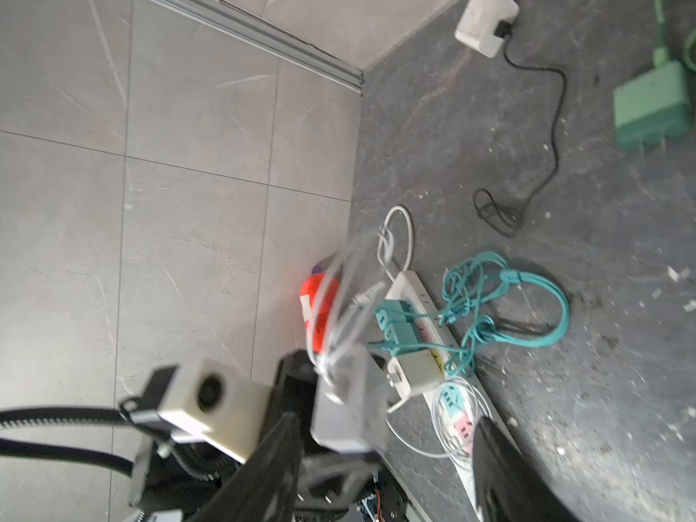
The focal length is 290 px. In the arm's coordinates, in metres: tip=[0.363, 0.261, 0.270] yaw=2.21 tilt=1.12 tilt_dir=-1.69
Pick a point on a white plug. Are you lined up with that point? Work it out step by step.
White plug: at (481, 20)
Where the gripper would land, going straight down: (647, 363)
Gap right in the image ≈ -0.093 m
Gap up in the image ≈ 0.369 m
Image right, in the arm's axes = (cos(yaw), sin(yaw)) = (cos(2.21), sin(2.21)) = (-0.597, 0.803)
Image up, in the arm's axes = (-sin(yaw), cos(yaw)) = (-0.803, -0.597)
Move = gap right × image right + gap up × image up = -0.093 × (-0.597, 0.803) + 0.369 × (-0.803, -0.597) = (-0.241, -0.295) m
Goal = tip + move = (0.363, 0.261) + (-0.241, -0.295) = (0.122, -0.034) m
Length of the move = √((-0.241)² + (-0.295)²) = 0.381 m
Lined up (within 0.02 m)? 0.381 ≥ 0.02, so no
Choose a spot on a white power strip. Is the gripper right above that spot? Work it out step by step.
White power strip: at (409, 290)
Where the gripper would land, going straight down: (647, 363)
Gap right in the image ≈ -0.269 m
Gap up in the image ≈ 0.076 m
Image right, in the arm's axes = (cos(yaw), sin(yaw)) = (cos(2.21), sin(2.21)) = (-0.597, 0.803)
Image up, in the arm's axes = (-sin(yaw), cos(yaw)) = (-0.803, -0.597)
Move = gap right × image right + gap up × image up = -0.269 × (-0.597, 0.803) + 0.076 × (-0.803, -0.597) = (0.100, -0.261) m
Goal = tip + move = (0.363, 0.261) + (0.100, -0.261) = (0.463, 0.000) m
Length of the move = √(0.100² + (-0.261)²) = 0.280 m
Lined up (within 0.02 m)? 0.280 ≥ 0.02, so no
